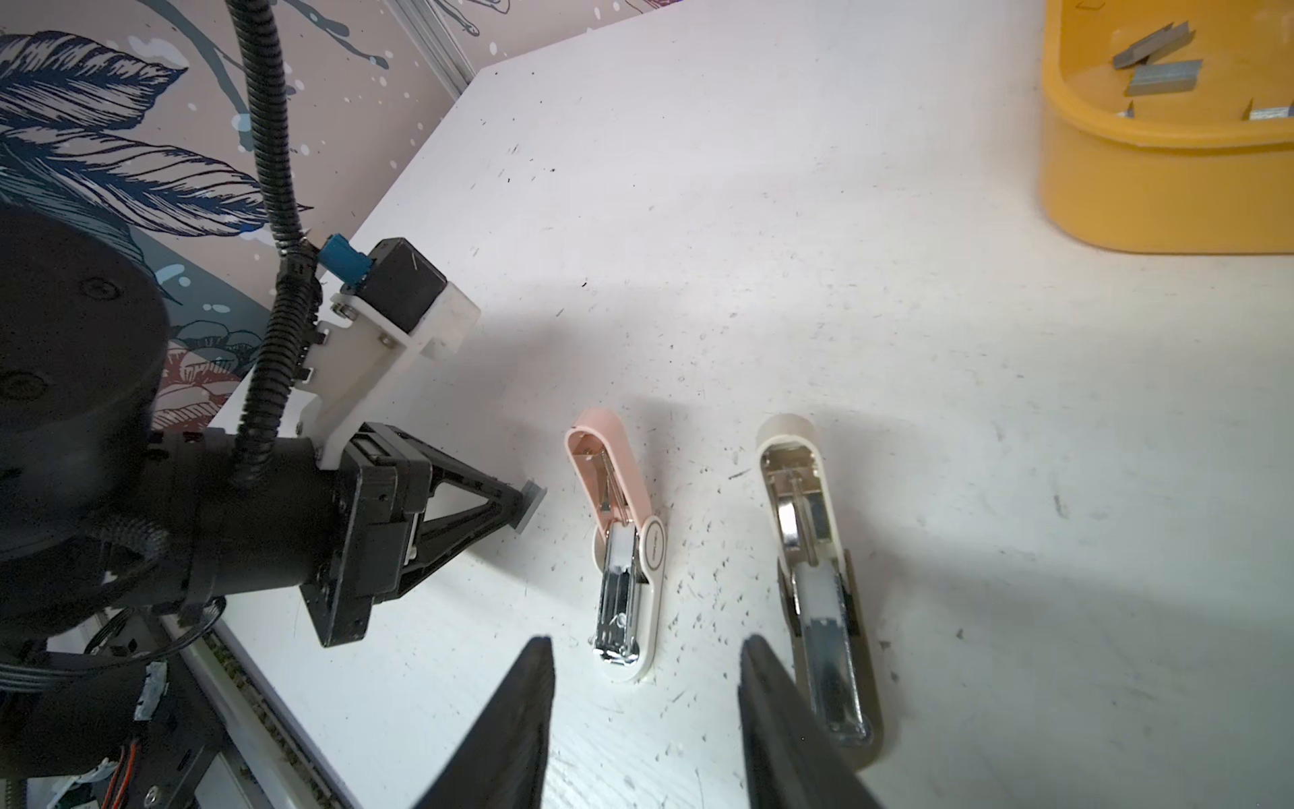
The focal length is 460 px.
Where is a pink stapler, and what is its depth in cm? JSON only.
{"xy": [627, 529], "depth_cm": 21.2}
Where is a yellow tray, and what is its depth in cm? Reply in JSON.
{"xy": [1179, 178], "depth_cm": 15.9}
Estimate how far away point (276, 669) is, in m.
0.293
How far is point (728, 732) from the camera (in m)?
0.177
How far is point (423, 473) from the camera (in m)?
0.183
